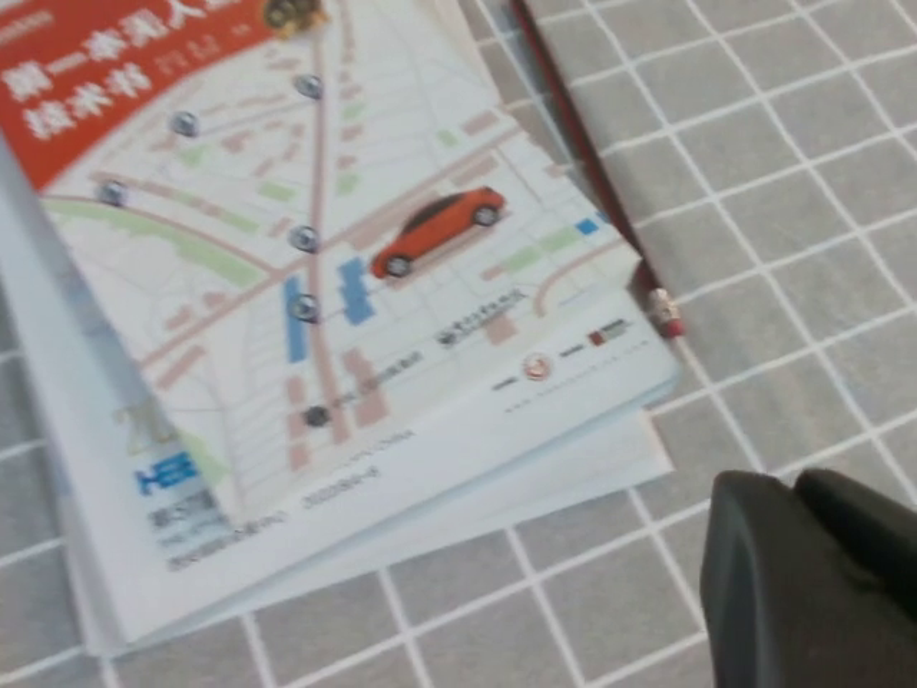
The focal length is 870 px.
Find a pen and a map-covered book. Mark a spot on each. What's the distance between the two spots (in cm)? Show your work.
Pen: at (664, 311), depth ≈ 34.6 cm
Map-covered book: at (313, 228), depth ≈ 32.8 cm
Difference in the image plane ≈ 14.0 cm
Depth difference = 34.6 − 32.8 = 1.8 cm
Total distance = √(difference in the image plane² + depth difference²) = √(14.0² + 1.8²) = 14.1 cm
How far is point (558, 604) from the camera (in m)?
0.302
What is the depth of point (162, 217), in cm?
32.9
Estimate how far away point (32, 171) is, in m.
0.337
